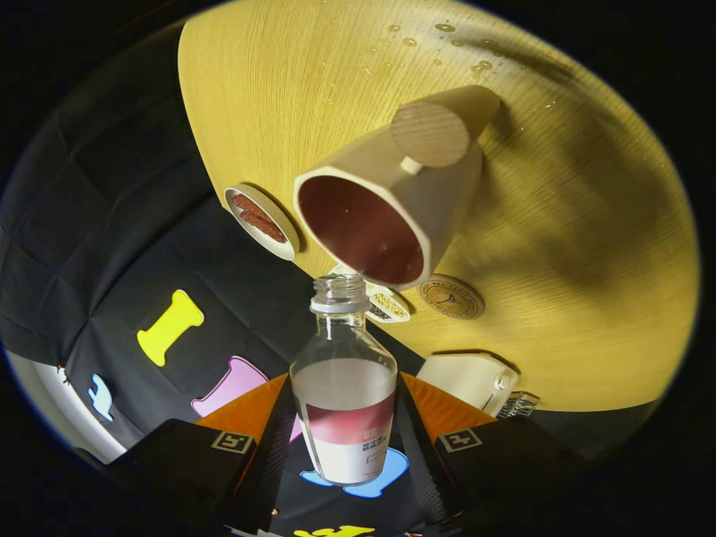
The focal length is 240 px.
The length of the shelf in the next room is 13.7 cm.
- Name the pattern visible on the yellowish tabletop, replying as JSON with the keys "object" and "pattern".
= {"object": "tabletop", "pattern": "wood grain"}
- the depth at the round coaster @ column 452, row 297 (inches)? Just the number.
= 12
- The small white dish @ column 260, row 220 and point column 224, row 269: distance (inches)? Just the number.
= 13
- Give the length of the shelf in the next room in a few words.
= 13.7 cm
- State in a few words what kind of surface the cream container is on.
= A yellowish wood-grain tabletop
- Find the distance between point column 475, row 258 and the camera. (Unit: inches) Just the number.
= 9
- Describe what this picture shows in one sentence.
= A gripper with orange and black fingers holds a clear bottle with a pink and white label near the open mouth of a cream container with a reddish-brown inside, by a wood-grain table.
- What distance separates the bottle @ column 344, row 388 from the camera (inches)? Just the number.
= 4
